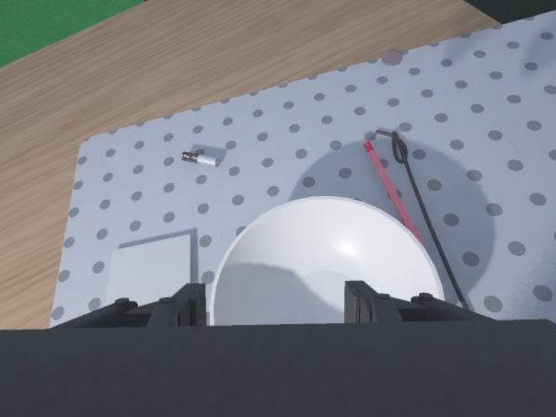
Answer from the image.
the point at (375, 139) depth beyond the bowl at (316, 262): 57 mm
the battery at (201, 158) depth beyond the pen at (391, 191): 59 mm
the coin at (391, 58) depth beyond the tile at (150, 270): 78 mm
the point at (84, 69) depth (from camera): 513 mm
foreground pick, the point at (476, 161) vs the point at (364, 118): the point at (476, 161)
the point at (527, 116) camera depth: 329 mm
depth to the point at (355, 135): 358 mm
